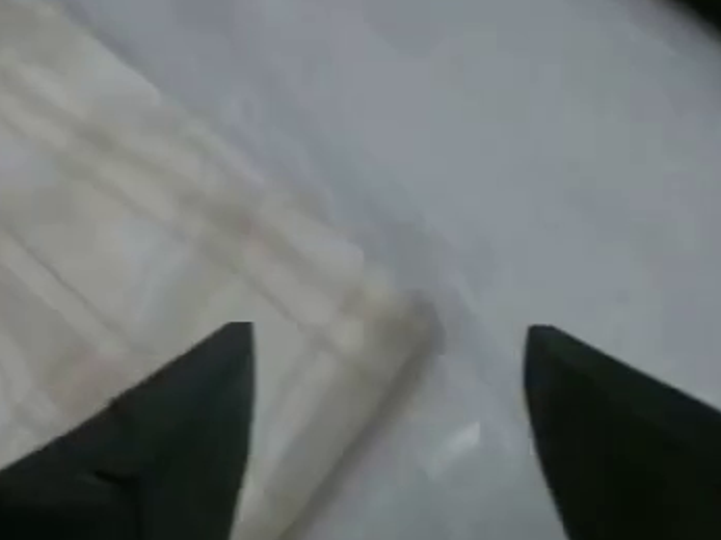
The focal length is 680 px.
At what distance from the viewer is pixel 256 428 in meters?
0.194

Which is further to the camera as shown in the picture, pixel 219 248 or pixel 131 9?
pixel 131 9

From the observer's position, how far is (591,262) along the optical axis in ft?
0.630

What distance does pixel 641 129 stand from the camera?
203mm

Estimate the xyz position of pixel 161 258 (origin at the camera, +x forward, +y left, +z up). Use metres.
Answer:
(0.220, 0.066, 0.004)

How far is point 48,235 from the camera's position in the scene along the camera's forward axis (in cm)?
23.3

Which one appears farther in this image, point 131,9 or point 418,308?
point 131,9

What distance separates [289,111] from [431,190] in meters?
0.059

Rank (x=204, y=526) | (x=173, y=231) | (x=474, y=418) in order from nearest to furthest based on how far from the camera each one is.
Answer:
(x=204, y=526) < (x=474, y=418) < (x=173, y=231)

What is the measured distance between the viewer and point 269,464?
0.621 ft

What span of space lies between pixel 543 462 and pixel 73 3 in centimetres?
26.7

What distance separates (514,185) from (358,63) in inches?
2.82

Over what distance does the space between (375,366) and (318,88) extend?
0.100 metres

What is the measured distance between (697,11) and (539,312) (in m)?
0.112

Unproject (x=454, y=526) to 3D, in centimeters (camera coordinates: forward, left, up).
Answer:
(17.6, -2.4, -6.5)

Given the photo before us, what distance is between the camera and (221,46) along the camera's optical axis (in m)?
0.248

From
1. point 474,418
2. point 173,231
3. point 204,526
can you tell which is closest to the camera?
point 204,526

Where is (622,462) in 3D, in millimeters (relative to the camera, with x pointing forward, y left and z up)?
(81, -30, -22)

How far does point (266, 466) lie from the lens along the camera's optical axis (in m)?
0.189

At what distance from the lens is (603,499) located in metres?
0.085

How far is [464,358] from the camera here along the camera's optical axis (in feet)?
0.623
